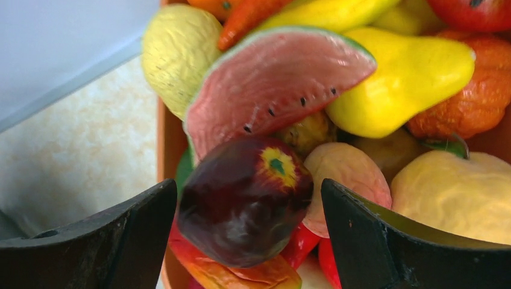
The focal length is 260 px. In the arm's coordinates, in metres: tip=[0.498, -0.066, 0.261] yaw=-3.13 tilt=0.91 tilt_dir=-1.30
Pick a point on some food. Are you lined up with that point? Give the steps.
Food: at (337, 162)
Where the gripper would land, going straight down: (248, 182)
Offset right in the image: about 0.048 m
Offset up in the image: about 0.010 m
Image right, in the arm's axes = (cos(yaw), sin(yaw)) = (cos(-3.13), sin(-3.13)) = (-1.000, -0.012)
Image up, in the arm's axes = (-sin(yaw), cos(yaw)) = (0.012, -1.000)
Move = offset right * image right + offset up * image up = 0.048 * (-1.000, -0.012) + 0.010 * (0.012, -1.000) = (-0.048, -0.011) m
Goal = tip + move = (0.498, -0.066) + (-0.048, -0.011) = (0.450, -0.077) m
Length of the move = sqrt((-0.048)^2 + (-0.011)^2) = 0.049 m
Lined up (within 0.02 m)? 0.049 >= 0.02, so no
